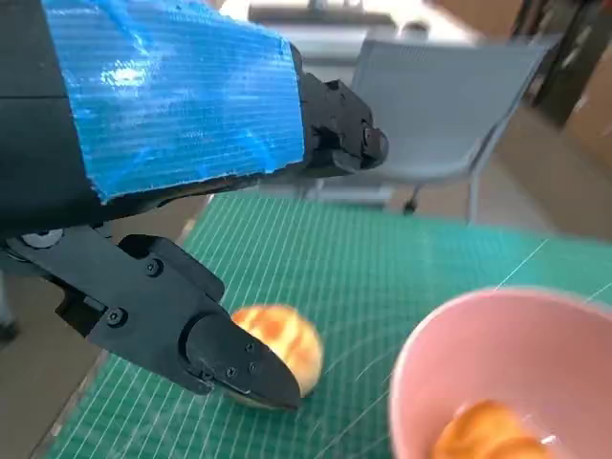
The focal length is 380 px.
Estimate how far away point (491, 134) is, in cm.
96.7
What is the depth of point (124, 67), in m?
0.057
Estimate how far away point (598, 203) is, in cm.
172.5
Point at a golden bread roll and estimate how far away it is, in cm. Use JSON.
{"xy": [274, 324], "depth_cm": 27.1}
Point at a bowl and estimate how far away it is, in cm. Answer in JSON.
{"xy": [528, 349], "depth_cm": 25.6}
